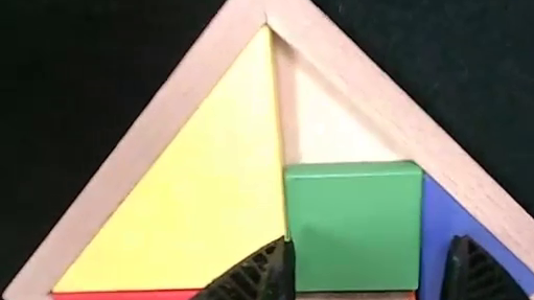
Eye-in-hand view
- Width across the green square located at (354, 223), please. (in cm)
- 3.7cm
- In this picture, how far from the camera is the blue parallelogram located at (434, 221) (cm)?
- 13.3cm
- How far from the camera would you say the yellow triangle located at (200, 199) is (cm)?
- 12.9cm
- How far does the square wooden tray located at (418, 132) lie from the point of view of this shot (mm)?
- 124mm
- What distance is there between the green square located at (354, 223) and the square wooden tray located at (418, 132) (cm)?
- 3.0cm
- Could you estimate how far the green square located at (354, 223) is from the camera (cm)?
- 13.0cm
